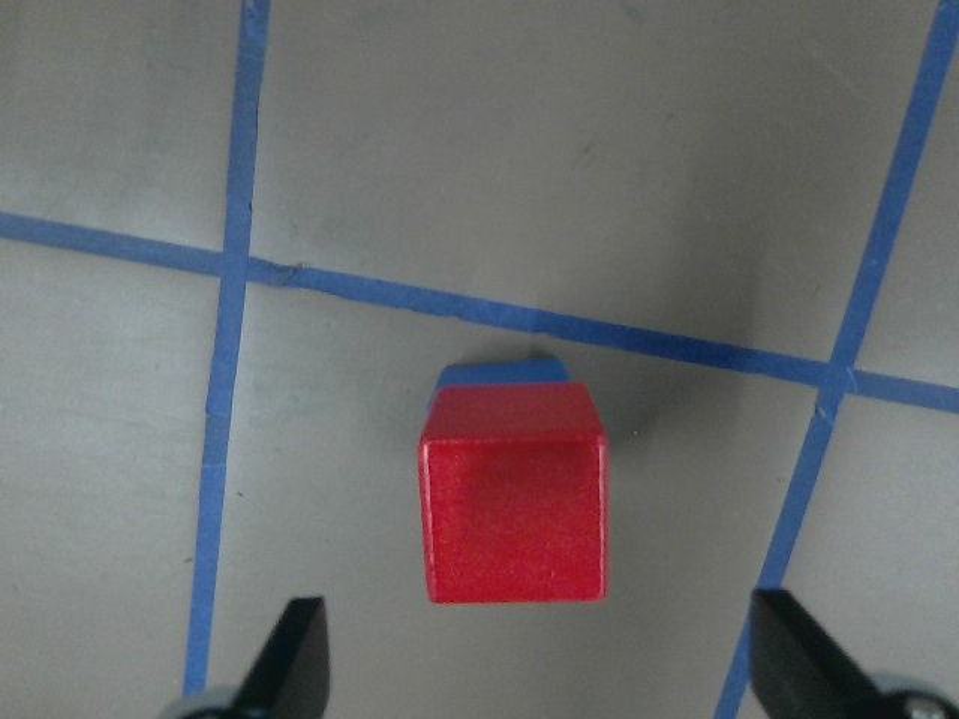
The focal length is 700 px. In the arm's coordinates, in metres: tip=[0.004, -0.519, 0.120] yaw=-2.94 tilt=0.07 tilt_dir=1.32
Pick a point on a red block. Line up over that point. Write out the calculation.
Red block: at (511, 453)
Where the gripper would land: (530, 558)
Gap right in the image ≈ -0.005 m
Gap up in the image ≈ 0.030 m
Image right, in the arm's axes = (cos(yaw), sin(yaw)) = (cos(-2.94), sin(-2.94)) = (-0.980, -0.200)
Image up, in the arm's axes = (-sin(yaw), cos(yaw)) = (0.200, -0.980)
Move = gap right * image right + gap up * image up = -0.005 * (-0.980, -0.200) + 0.030 * (0.200, -0.980) = (0.011, -0.028) m
Target = tip + move = (0.004, -0.519) + (0.011, -0.028) = (0.015, -0.547) m
Length of the move = sqrt(0.011^2 + (-0.028)^2) = 0.030 m
Lined up before moving (within 0.02 m)? 0.030 >= 0.02, so no
